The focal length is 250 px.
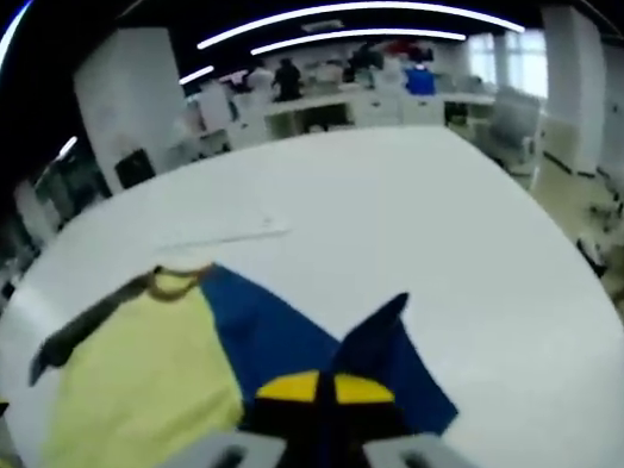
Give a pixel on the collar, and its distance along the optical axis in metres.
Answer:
[176,282], 0.320 metres

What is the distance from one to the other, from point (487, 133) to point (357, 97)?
3.923 feet

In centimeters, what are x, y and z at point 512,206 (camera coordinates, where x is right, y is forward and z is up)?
(33.3, 31.8, 5.5)

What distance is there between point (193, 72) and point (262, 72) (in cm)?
171.7

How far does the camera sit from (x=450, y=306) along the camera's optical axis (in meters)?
0.210

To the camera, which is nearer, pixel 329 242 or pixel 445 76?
pixel 329 242

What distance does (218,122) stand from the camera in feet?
7.035

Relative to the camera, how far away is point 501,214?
0.307m

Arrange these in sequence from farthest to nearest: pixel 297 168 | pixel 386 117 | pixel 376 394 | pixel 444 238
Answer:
pixel 386 117
pixel 297 168
pixel 444 238
pixel 376 394

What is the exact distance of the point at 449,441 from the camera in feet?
0.366

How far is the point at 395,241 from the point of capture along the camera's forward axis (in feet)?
1.006

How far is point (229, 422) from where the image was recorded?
0.496 feet

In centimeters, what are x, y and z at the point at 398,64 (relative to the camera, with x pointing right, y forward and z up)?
(74.8, 177.8, 154.8)

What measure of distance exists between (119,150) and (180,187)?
236.8cm

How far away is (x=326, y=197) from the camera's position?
17.46 inches

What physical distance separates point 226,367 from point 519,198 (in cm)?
51.3

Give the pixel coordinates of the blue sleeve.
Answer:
(375, 336)

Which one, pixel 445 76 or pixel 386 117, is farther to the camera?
pixel 445 76

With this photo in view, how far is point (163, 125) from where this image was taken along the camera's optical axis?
2376 mm
